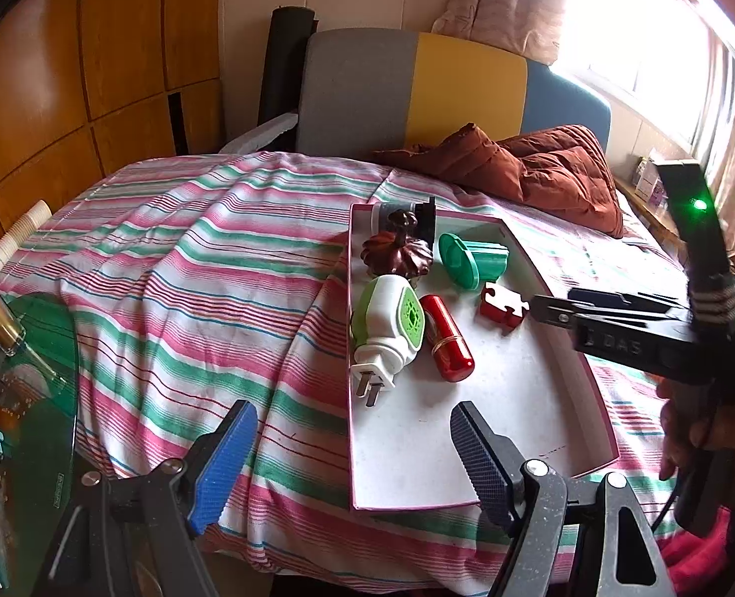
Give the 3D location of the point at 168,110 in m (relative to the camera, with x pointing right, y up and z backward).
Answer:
(-0.738, 0.737, -0.817)

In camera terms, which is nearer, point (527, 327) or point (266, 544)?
point (266, 544)

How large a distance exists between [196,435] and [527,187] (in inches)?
22.42

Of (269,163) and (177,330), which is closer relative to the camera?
(177,330)

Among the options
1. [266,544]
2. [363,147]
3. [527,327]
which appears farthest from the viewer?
[363,147]

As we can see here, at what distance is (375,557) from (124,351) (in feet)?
0.828

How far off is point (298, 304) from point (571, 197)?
1.691 ft

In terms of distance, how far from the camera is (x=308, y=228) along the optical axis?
1.156 ft

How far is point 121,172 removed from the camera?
543mm

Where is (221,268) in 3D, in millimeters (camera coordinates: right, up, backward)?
(-152, 33, -294)

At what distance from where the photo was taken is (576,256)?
393 mm

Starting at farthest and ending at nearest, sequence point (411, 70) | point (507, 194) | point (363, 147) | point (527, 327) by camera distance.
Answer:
point (363, 147)
point (411, 70)
point (507, 194)
point (527, 327)

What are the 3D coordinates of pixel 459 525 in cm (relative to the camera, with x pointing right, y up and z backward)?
(5.9, -13.6, -14.2)

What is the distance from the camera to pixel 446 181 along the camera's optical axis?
49.5 centimetres

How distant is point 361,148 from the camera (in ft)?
3.217

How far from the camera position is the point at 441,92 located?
2.701 ft

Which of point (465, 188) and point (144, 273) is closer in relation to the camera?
point (144, 273)

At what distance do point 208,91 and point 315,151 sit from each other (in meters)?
0.651

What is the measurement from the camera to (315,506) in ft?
0.478

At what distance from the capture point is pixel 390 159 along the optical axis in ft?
1.706

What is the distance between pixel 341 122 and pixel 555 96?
2.525 feet

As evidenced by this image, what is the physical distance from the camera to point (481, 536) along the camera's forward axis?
0.450 ft

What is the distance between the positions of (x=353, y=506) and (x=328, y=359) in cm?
11.5
